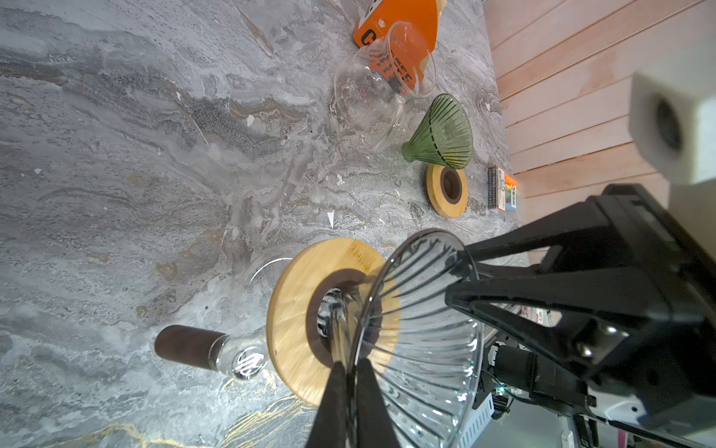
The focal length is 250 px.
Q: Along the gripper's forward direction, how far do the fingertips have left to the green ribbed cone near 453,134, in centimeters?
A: 32.7 centimeters.
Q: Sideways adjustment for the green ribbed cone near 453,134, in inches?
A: 6.2 inches right, approximately.
